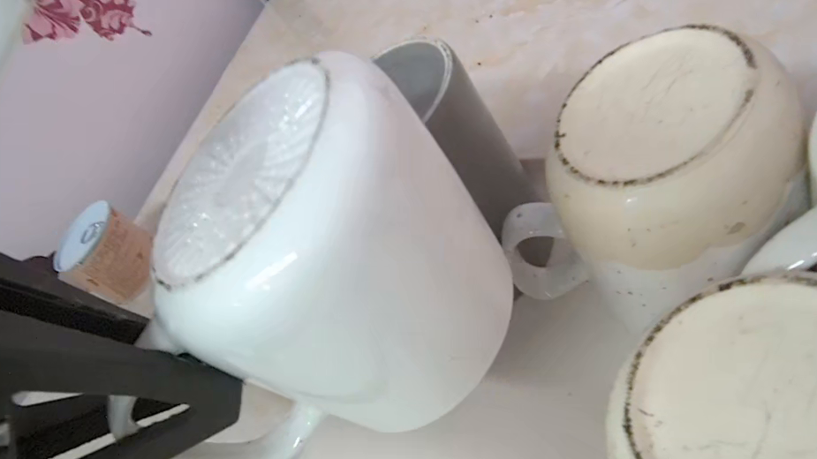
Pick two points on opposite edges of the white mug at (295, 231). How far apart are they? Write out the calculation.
True size ≈ 10.7 cm
Edge pixels: (228, 111), (406, 430)
Apparent size = √((406 − 228)² + (430 − 111)²) = 365 px
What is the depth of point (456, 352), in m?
0.178
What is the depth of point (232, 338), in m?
0.148
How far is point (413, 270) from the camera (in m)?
0.157
